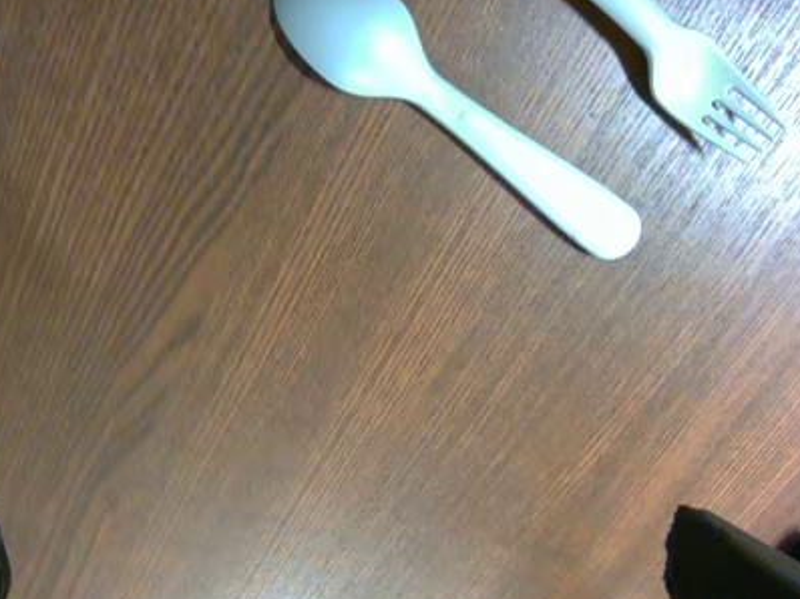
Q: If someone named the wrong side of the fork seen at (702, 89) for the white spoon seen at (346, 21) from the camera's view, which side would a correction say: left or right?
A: Left
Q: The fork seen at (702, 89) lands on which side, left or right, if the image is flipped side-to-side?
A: Left
